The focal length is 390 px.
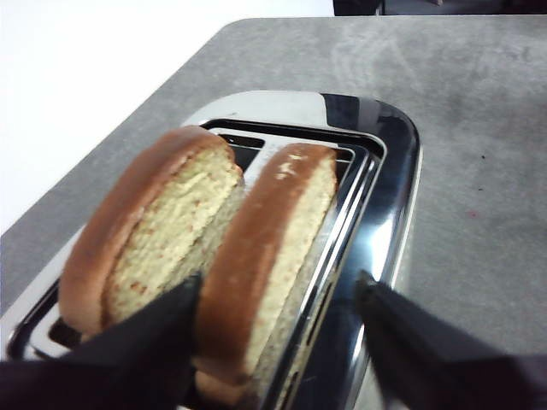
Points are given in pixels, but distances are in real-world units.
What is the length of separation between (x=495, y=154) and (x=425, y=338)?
418 mm

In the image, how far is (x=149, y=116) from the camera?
643 millimetres

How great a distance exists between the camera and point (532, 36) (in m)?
0.590

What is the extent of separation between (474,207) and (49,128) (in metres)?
0.544

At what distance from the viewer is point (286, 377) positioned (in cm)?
13.6

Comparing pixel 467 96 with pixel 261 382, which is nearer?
pixel 261 382

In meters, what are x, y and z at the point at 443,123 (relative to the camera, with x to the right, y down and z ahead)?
(0.206, -0.103, 0.491)

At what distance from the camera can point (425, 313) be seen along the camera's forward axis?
0.328ft

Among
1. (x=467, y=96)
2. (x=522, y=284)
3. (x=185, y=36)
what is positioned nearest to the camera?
(x=522, y=284)

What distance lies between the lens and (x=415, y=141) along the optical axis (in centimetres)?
20.9

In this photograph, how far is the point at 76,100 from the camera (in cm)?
56.5

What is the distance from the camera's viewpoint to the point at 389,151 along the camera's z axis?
0.203m

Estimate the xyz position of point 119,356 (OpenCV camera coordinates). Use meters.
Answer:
(-0.033, 0.031, 0.080)

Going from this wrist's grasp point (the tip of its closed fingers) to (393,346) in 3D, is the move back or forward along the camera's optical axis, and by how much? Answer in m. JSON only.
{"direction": "back", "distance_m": 0.033}

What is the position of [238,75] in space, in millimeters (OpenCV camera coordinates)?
(-74, -229, 685)

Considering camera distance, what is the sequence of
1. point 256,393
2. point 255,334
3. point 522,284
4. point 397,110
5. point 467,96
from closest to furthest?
point 255,334 → point 256,393 → point 397,110 → point 522,284 → point 467,96

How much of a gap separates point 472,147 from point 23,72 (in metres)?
0.557

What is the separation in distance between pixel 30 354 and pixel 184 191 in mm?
94

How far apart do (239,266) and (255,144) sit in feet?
0.419

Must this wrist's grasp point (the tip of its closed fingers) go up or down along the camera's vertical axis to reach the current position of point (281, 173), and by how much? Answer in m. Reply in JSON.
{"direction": "up", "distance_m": 0.039}

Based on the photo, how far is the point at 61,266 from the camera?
0.639 feet

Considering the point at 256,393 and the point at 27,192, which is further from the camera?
the point at 27,192

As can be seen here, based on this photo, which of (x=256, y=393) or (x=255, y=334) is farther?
(x=256, y=393)

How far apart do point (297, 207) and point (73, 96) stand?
0.544 m

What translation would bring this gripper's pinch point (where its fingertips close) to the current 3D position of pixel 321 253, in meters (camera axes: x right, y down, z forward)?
(0.018, -0.006, 0.035)

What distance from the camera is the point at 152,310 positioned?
0.101 meters

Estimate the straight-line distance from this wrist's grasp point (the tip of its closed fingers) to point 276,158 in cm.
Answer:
5.0
